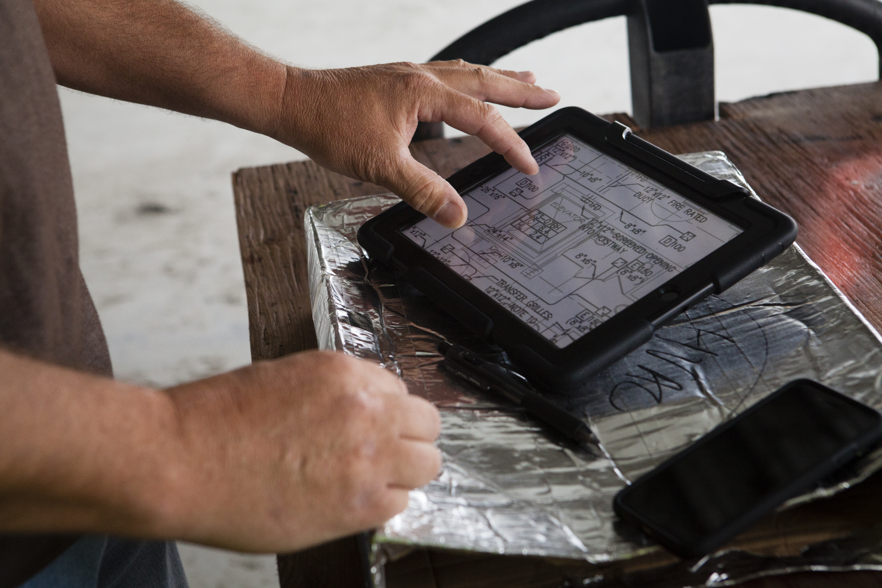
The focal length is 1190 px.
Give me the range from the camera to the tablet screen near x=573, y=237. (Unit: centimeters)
74.8
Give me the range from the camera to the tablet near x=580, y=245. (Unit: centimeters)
74.1
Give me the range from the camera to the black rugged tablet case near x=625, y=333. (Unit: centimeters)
67.9
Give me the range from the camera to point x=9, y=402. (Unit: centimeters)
55.2
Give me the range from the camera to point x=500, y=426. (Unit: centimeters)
67.8
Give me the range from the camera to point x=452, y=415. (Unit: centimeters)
68.7
